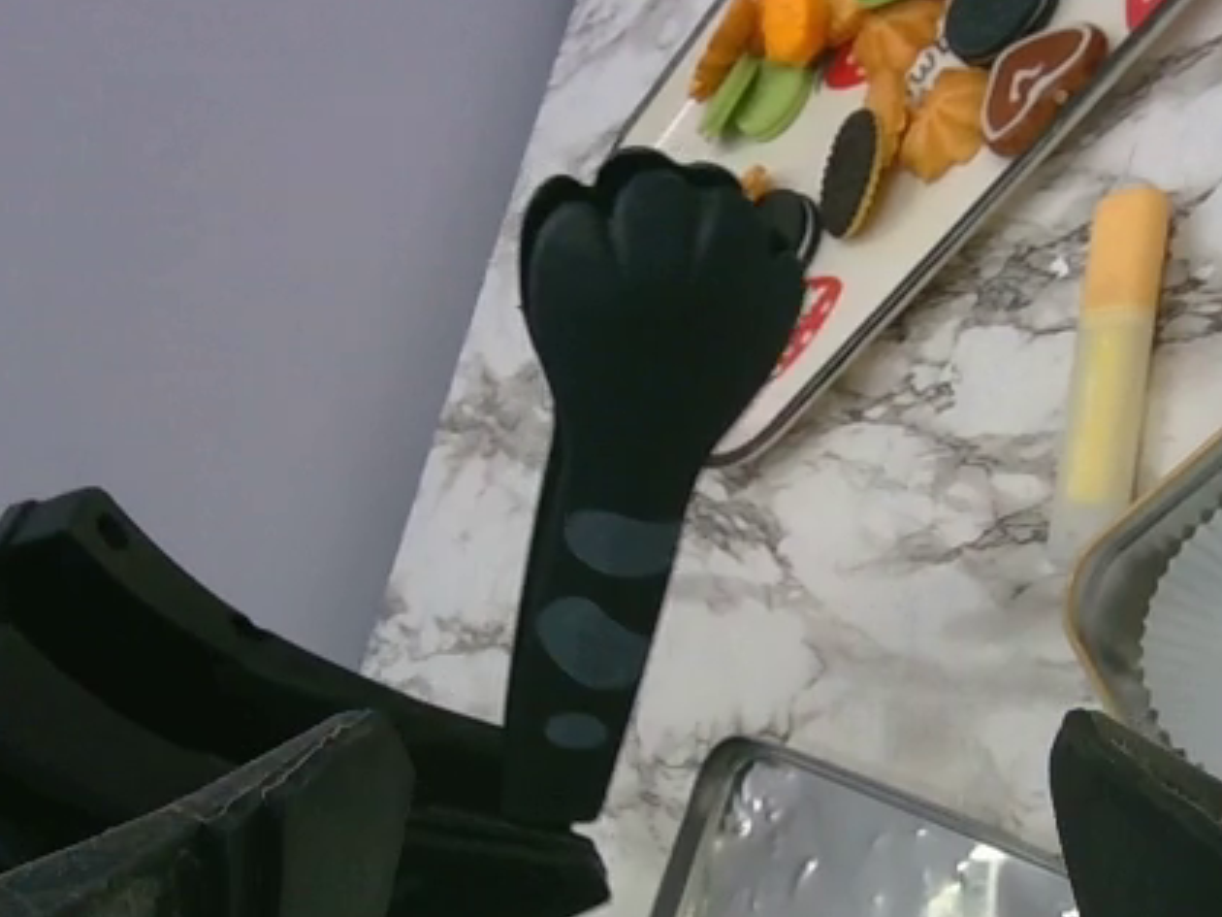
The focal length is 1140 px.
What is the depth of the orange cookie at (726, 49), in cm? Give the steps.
Actual size ~ 5.0 cm
Opposite edges: (700, 97), (754, 1)
Size in the image = sqrt((754 - 700)**2 + (97 - 1)**2) = 110 px
Distance = focal length * actual size / size in the image = 1140 * 5.0 / 110 = 51.8 cm
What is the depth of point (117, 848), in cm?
9.7
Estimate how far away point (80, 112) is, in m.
0.627
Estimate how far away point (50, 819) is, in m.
0.174
